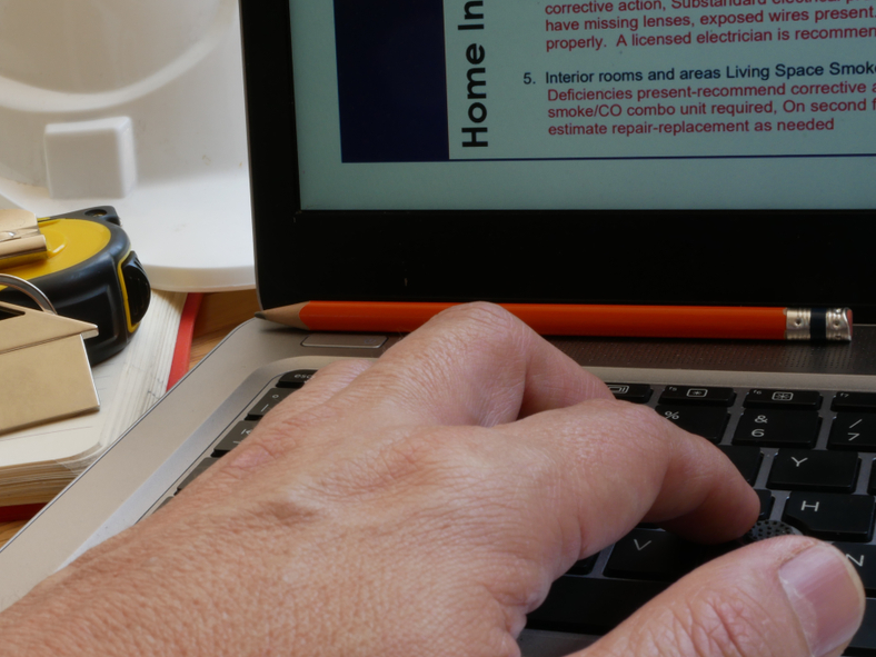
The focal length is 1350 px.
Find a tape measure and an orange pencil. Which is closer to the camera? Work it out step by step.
Tape measure: at (53, 268), depth: about 43.4 cm
Orange pencil: at (583, 319), depth: about 38.5 cm
Comparison: 38.5 < 43.4
Answer: orange pencil
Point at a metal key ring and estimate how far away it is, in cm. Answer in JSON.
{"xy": [6, 282], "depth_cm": 41.3}
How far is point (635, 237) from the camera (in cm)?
37.8
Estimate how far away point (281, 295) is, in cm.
40.8
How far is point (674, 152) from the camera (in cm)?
36.8
